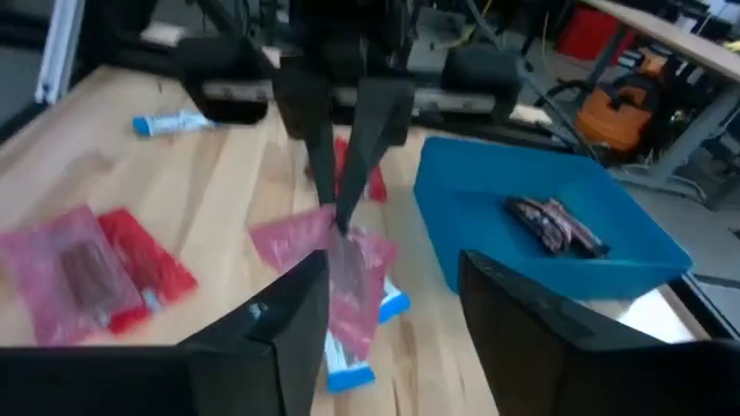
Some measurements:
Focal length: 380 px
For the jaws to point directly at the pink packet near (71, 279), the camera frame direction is down.
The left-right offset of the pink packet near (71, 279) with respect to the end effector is 22.2 cm to the left.
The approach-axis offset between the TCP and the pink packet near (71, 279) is 13.3 cm.
